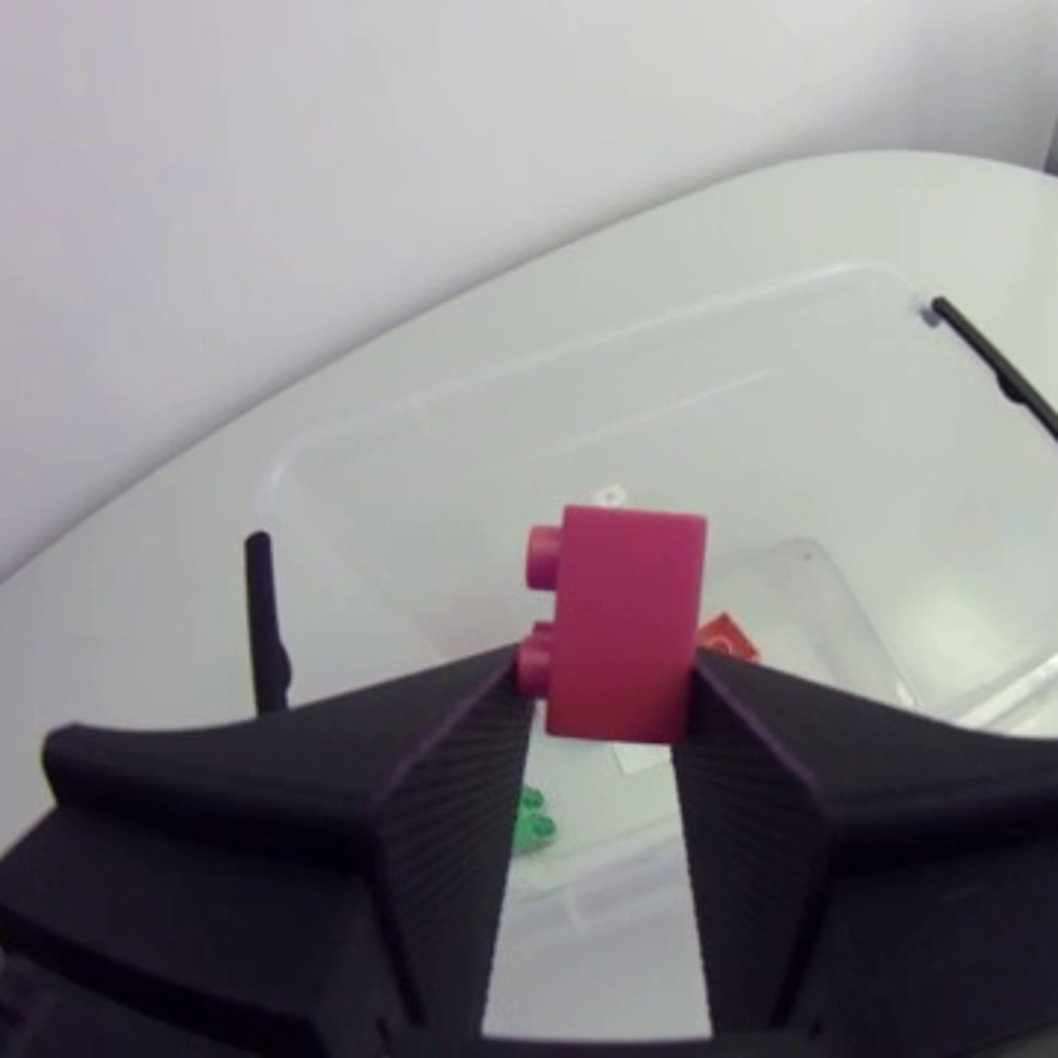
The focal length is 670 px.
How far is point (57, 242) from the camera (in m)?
0.333
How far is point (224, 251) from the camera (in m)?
0.427
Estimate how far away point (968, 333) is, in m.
0.227
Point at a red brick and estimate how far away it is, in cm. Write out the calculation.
Location: (624, 615)
Edge pixels: (598, 739), (621, 505)
Apparent size = sqrt((621 - 598)^2 + (739 - 505)^2) = 235 px
True size: about 3.6 cm
Distance = focal length * true size / apparent size = 670 * 3.6 / 235 = 10.3 cm
